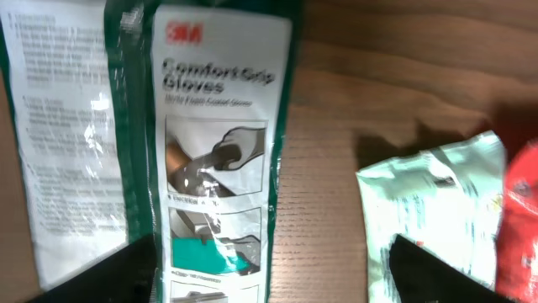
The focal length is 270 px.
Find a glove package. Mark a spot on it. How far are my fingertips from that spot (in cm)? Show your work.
Where the fingertips would meet: at (268, 248), depth ~ 9.5 cm
Glove package: at (200, 61), depth ~ 13.6 cm
Forward = object depth - fingertip depth = 13.6 - 9.5 = 4.1 cm
Right of the fingertips ~ -3.4 cm
Down from the fingertips ~ -7.9 cm
Distance = sqrt(forward**2 + right**2 + down**2) = sqrt(4.1**2 + (-3.4)**2 + (-7.9)**2) = 9.5 cm
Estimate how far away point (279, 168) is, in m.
0.15
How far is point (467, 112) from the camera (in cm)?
15.0
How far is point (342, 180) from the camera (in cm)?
15.8
